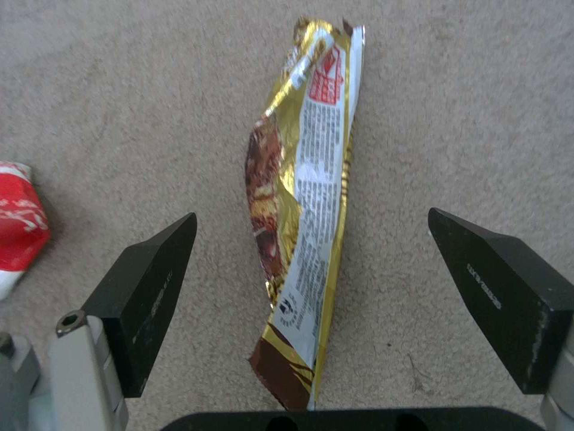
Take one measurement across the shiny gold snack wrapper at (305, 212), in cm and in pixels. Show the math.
Real size ≈ 6.2 cm
Edge pixels: (249, 207), (346, 217)
Apparent size = sqrt((346 - 249)^2 + (217 - 207)^2) = 98 px
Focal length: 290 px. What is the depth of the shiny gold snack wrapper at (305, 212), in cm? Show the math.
Distance = focal length * real size / apparent size = 290 * 6.2 / 98 = 18.3 cm
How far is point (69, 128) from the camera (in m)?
0.26
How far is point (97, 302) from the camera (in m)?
0.08
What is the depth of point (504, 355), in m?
0.09
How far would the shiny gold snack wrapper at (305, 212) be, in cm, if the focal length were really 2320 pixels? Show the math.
Distance = focal length * real size / apparent size = 2320 * 6.2 / 98 = 146.8 cm
